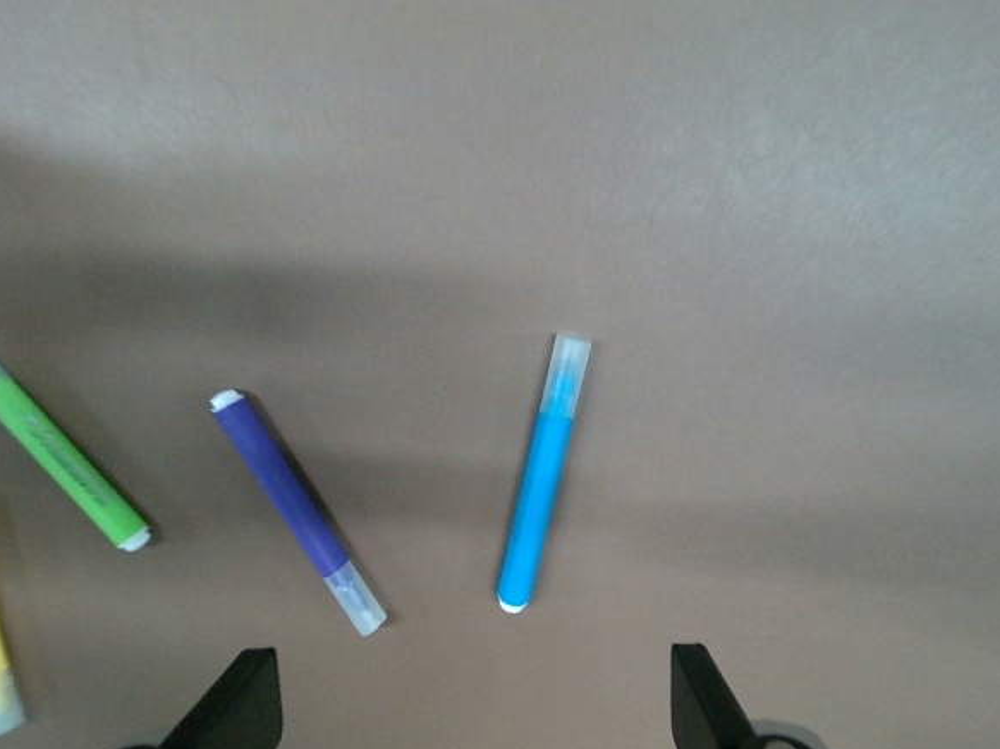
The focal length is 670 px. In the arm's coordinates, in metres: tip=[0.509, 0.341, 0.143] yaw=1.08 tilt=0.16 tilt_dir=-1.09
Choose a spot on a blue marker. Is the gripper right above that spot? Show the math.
Blue marker: pixel (543, 478)
Going straight down, the gripper lands at: (521, 469)
Offset right in the image ≈ 0.010 m
Offset up in the image ≈ -0.002 m
Image right, in the arm's axes = (cos(yaw), sin(yaw)) = (cos(1.08), sin(1.08)) = (0.471, 0.882)
Image up, in the arm's axes = (-sin(yaw), cos(yaw)) = (-0.882, 0.471)
Move = offset right × image right + offset up × image up = 0.010 × (0.471, 0.882) + (-0.002) × (-0.882, 0.471) = (0.006, 0.008) m
Target = tip + move = (0.509, 0.341) + (0.006, 0.008) = (0.515, 0.349) m
Length of the move = √(0.006² + 0.008²) = 0.010 m
Lined up (within 0.02 m)? 0.010 < 0.02, so yes
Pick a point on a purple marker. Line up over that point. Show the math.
Purple marker: pixel (298, 511)
Going straight down, the gripper lands at: (521, 469)
Offset right in the image ≈ -0.103 m
Offset up in the image ≈ -0.020 m
Image right, in the arm's axes = (cos(yaw), sin(yaw)) = (cos(1.08), sin(1.08)) = (0.471, 0.882)
Image up, in the arm's axes = (-sin(yaw), cos(yaw)) = (-0.882, 0.471)
Move = offset right × image right + offset up × image up = -0.103 × (0.471, 0.882) + (-0.020) × (-0.882, 0.471) = (-0.031, -0.100) m
Target = tip + move = (0.509, 0.341) + (-0.031, -0.100) = (0.478, 0.241) m
Length of the move = √((-0.031)² + (-0.100)²) = 0.105 m
Lined up already (within 0.02 m)? 0.105 ≥ 0.02, so no
